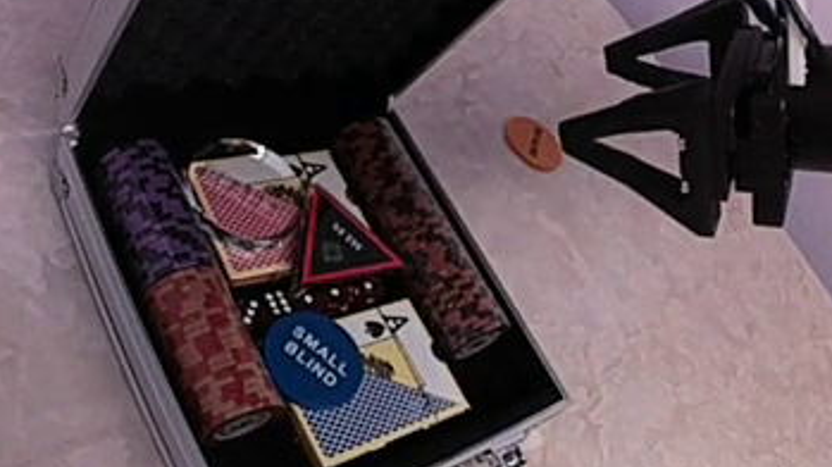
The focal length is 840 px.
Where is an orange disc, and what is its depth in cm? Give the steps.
Position in the image: (532, 144)
Opposite edges: (510, 119), (559, 168)
Size in pixels = sqrt((559 - 510)**2 + (168 - 119)**2) = 69 px
Physical size ~ 5.1 cm
Depth = focal length * physical size / size in pixels = 840 * 5.1 / 69 = 62.1 cm
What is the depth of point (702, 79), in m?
0.333
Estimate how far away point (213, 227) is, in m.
0.388
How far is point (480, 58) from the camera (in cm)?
65.0
